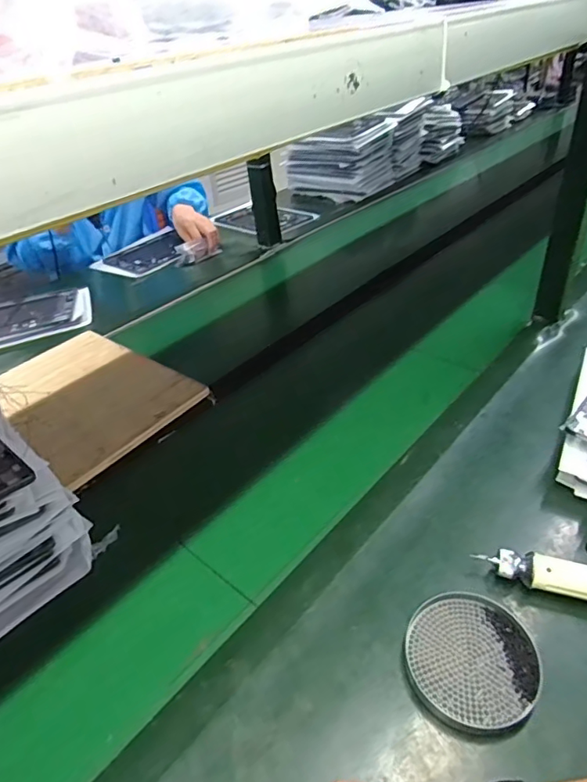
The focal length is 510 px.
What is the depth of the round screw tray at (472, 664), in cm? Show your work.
Edge pixels: (471, 593), (471, 735)
True span: about 12.8 cm
Span in pixels = 735 - 593 = 142 px
Distance from the camera = focal length * true span / span in pixels = 510 * 12.8 / 142 = 46.0 cm
